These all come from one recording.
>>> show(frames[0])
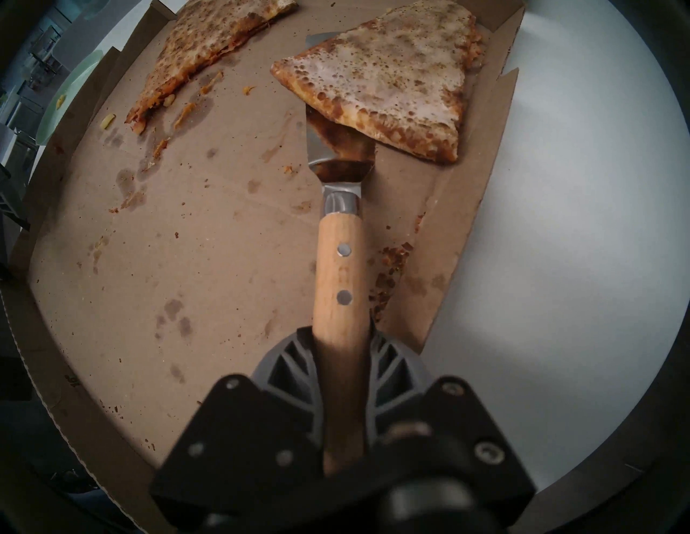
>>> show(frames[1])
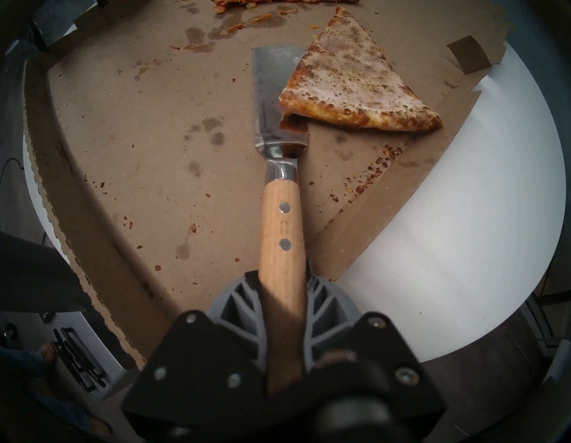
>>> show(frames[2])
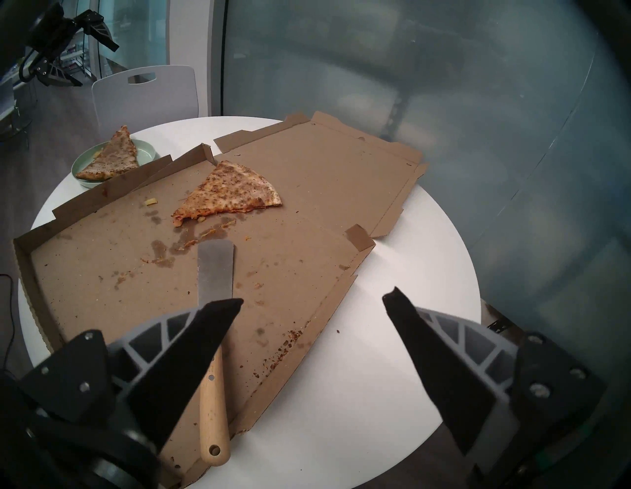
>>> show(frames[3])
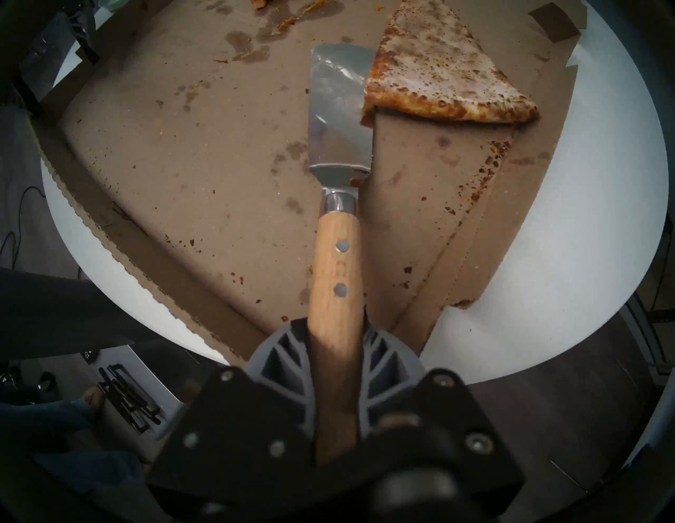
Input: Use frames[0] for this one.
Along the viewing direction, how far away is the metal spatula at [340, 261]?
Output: about 11.3 cm
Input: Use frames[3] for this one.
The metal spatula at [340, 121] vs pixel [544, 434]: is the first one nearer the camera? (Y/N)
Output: Y
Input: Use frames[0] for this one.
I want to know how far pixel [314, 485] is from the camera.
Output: about 4.3 cm
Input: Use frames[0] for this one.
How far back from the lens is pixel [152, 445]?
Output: about 15.3 cm
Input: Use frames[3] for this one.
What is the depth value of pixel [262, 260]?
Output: about 17.1 cm
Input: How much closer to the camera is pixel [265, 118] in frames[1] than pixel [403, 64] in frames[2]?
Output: 48.7 cm
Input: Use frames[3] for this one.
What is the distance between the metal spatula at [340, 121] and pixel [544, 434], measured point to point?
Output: about 130.1 cm
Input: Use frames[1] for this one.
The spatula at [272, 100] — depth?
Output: about 17.5 cm
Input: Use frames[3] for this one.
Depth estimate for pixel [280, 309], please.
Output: about 16.5 cm
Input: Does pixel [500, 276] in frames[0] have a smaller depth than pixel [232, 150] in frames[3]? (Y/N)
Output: Y
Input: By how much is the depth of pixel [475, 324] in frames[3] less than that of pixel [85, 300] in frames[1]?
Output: 21.6 cm
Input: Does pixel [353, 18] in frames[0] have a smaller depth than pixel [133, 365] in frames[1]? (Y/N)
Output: Y
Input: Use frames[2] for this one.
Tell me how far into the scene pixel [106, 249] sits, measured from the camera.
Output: about 33.0 cm
